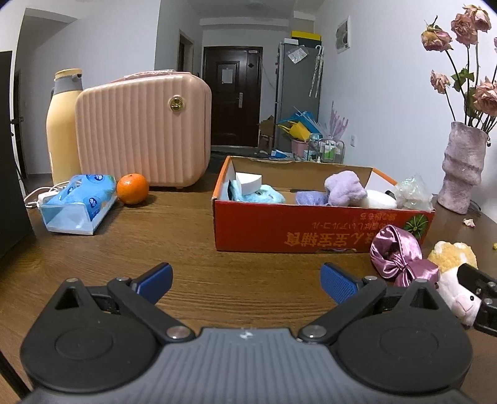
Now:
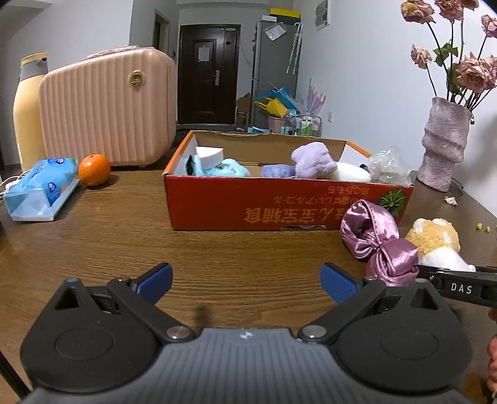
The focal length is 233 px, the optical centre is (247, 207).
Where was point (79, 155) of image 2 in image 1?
[115, 173]
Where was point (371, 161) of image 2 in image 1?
[397, 189]
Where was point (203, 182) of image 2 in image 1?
[249, 207]
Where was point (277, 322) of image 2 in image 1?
hidden
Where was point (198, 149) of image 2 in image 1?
[238, 175]
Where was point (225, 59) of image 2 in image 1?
[248, 81]
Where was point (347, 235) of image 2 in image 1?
[376, 257]
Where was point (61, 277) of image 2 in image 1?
hidden
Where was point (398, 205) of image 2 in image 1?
[421, 229]
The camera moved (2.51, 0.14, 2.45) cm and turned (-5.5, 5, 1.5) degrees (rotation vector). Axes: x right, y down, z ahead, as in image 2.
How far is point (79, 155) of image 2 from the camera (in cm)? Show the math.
Match in image 1: (115, 173)
Lens distortion: too large to triangulate
Depth ~ 38.3 cm
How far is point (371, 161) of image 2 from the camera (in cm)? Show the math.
Match in image 1: (397, 189)
Lens distortion: too large to triangulate
Depth ~ 27.6 cm
